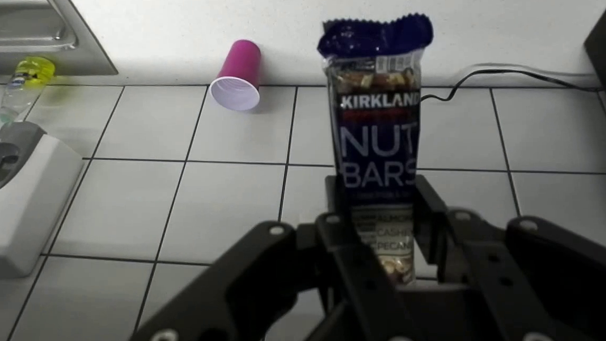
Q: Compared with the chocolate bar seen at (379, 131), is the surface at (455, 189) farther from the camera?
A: yes
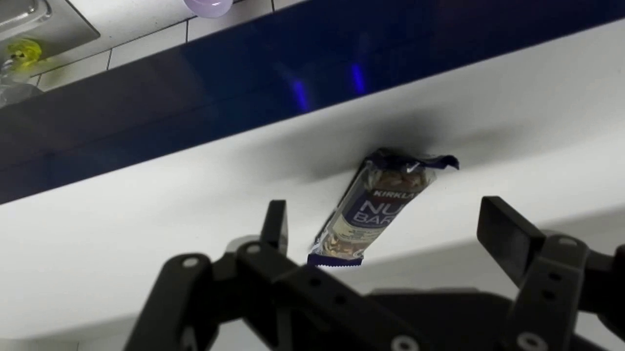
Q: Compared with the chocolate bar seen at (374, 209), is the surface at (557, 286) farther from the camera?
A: no
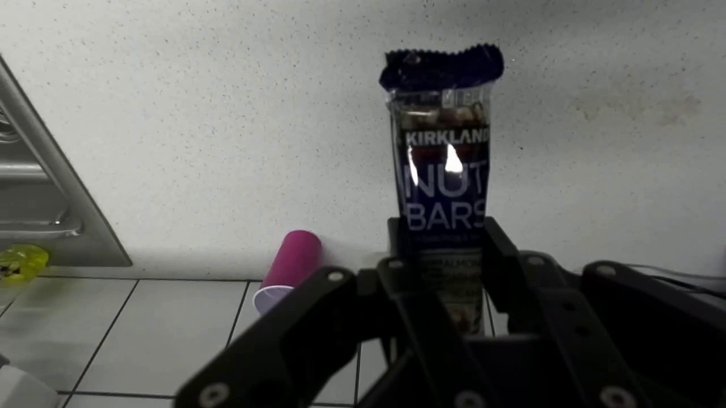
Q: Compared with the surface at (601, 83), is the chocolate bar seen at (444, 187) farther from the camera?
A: no
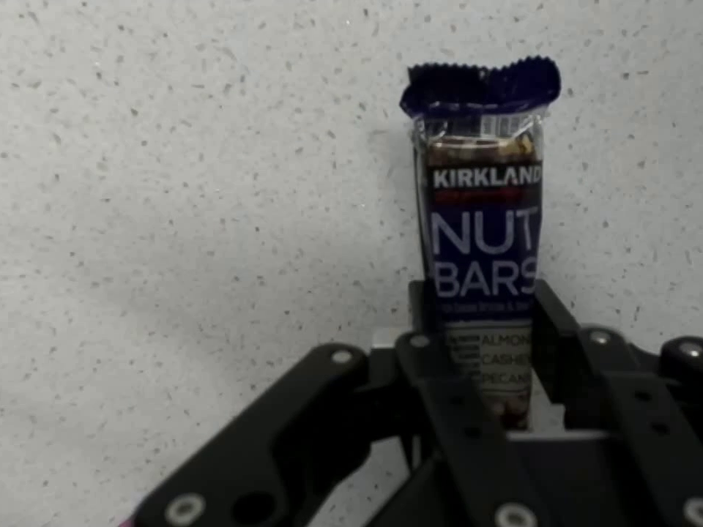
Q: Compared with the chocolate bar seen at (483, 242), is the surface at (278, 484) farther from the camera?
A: no
